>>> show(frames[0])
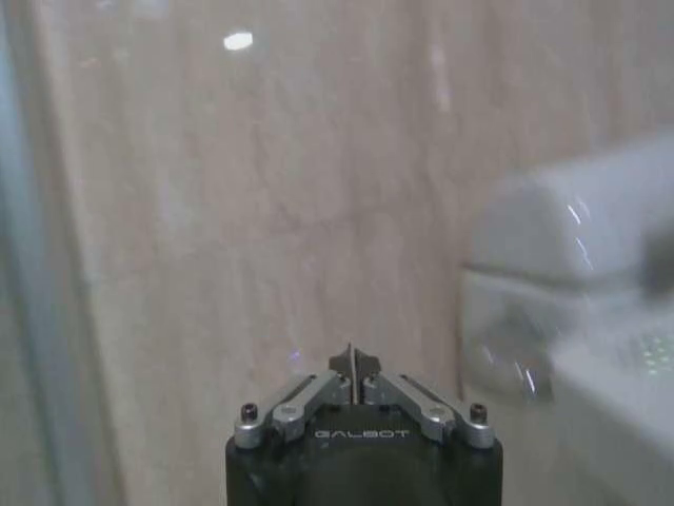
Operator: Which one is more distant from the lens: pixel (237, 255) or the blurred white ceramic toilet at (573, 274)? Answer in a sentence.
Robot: Pixel (237, 255) lies farther out.
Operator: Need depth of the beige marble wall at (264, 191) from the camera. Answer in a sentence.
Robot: I'd say 39.1cm.
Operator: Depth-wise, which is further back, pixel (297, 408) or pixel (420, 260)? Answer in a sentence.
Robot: It's pixel (420, 260).
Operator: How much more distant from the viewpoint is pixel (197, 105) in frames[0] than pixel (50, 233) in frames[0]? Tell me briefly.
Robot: Approximately 6.6cm.
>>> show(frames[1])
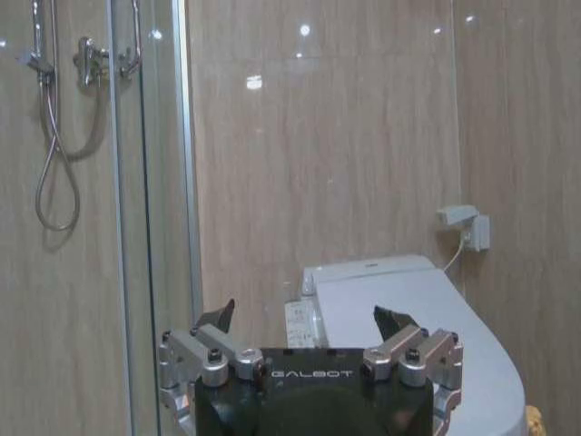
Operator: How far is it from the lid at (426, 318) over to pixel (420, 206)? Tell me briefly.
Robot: About 57.7cm, straight-line.
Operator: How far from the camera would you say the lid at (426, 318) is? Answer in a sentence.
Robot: The camera is 74.1cm from the lid at (426, 318).
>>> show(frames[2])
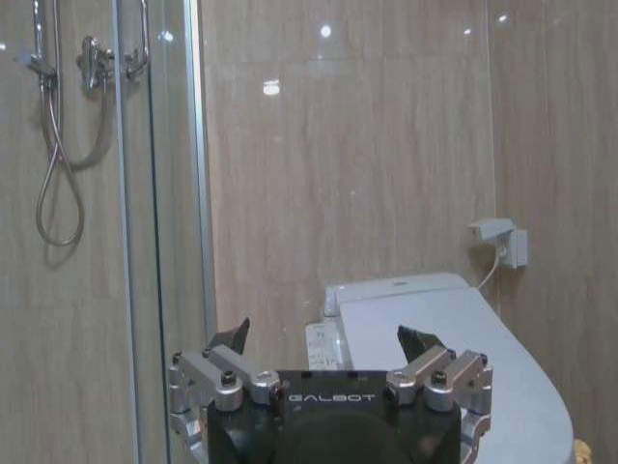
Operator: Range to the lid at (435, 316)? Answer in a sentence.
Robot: It's 79.1cm away.
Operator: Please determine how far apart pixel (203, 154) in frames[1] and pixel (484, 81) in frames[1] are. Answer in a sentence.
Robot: I'd say 111.6cm.
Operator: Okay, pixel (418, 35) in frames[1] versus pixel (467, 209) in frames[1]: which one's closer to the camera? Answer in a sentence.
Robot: It looks like pixel (467, 209) in frames[1] is nearer.
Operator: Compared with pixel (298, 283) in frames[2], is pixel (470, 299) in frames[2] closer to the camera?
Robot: Yes
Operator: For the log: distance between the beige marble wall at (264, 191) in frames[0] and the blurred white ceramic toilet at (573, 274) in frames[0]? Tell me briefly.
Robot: 29.9cm
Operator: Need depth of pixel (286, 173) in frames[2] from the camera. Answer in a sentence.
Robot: Its depth is about 118.4cm.
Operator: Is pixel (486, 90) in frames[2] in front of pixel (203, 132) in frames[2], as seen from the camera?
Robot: No
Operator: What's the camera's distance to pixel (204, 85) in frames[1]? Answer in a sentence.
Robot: Its depth is about 120.3cm.
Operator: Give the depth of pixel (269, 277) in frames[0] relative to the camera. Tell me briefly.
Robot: 38.4cm.
